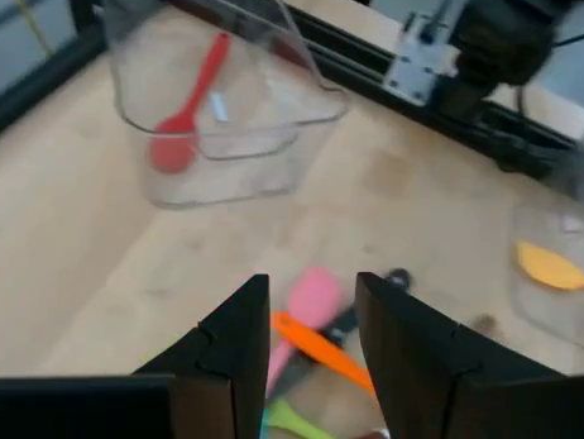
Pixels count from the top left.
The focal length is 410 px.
Question: what correction lines the end effector up with the pink spatula seen at (314, 299)? horizontal and vertical
Give it in cm. No need to be exact. Number only. Positive means right and up.
Answer: +2, -12

Question: Ignoring left-right and up-down, how far ahead of the fingers along the tool axis is the orange spatula seen at (302, 337)? Give it in cm. No need to be exact. Number only.
Answer: 14

Question: Give the two-axis move, ignoring depth, that centers the gripper on the green spoon seen at (283, 419). Give it in cm. No need to be exact. Number only. Use signs: + is right and up.
Answer: +0, -16

Question: Let me know the depth of the green spoon seen at (283, 419). Give it in cm. No need to be exact. Number only.
Answer: 27

Question: Advance the TCP 40 centimetres along its approach direction: would it remain short of the pink spatula seen at (314, 299)?
Answer: No.

Question: up or down in the cam view to aim at the orange spatula seen at (302, 337)
Answer: down

